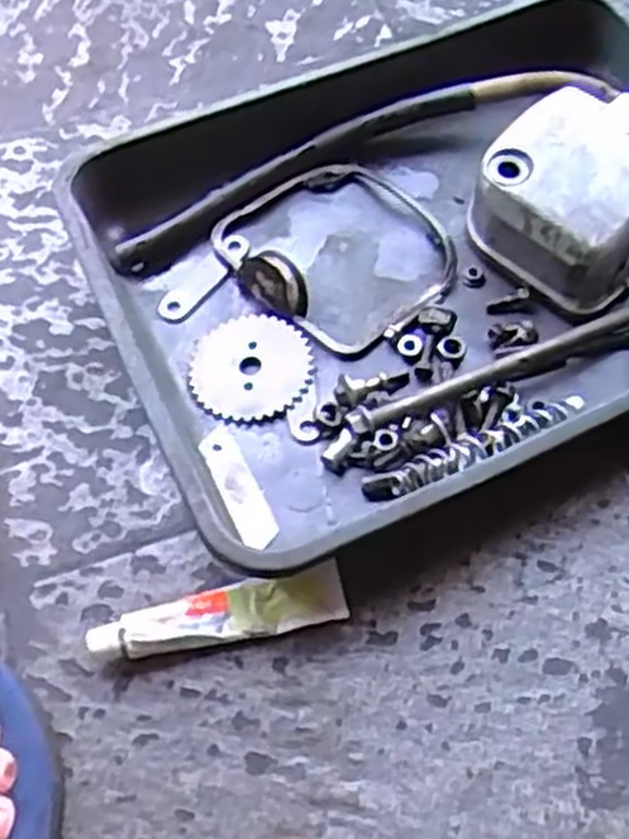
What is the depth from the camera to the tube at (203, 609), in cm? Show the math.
Edges: (87, 649), (343, 588)
Actual span across the line of sight ~ 11.8 cm
Apparent span = sqrt((343 - 87)**2 + (649 - 588)**2) = 263 px
Focal length ~ 950 px
Depth = focal length * actual span / apparent span = 950 * 11.8 / 263 = 42.6 cm
